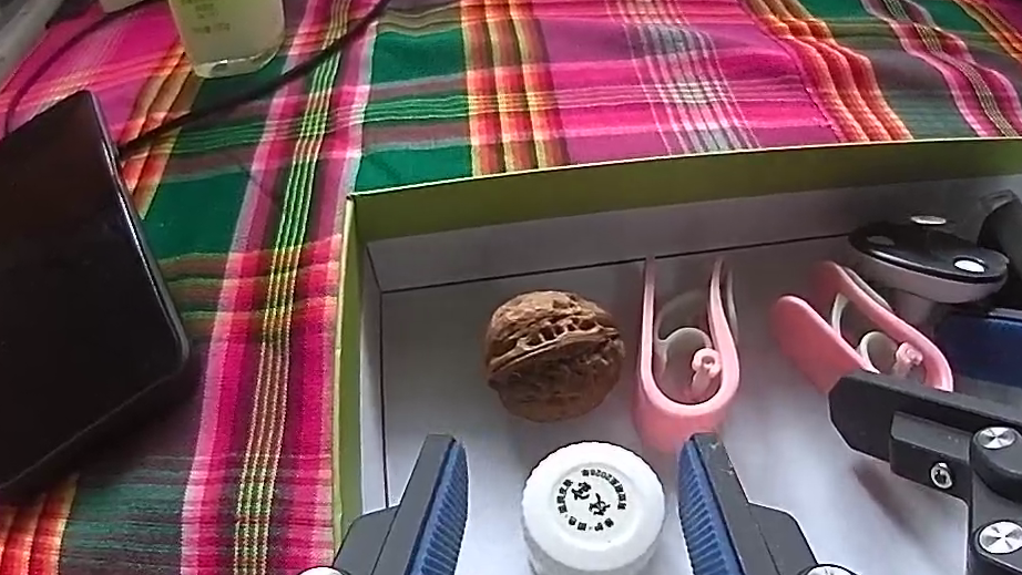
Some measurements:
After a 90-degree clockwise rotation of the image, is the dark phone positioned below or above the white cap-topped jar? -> above
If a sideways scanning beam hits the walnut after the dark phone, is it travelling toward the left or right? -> right
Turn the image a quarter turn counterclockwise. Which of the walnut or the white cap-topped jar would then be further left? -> the walnut
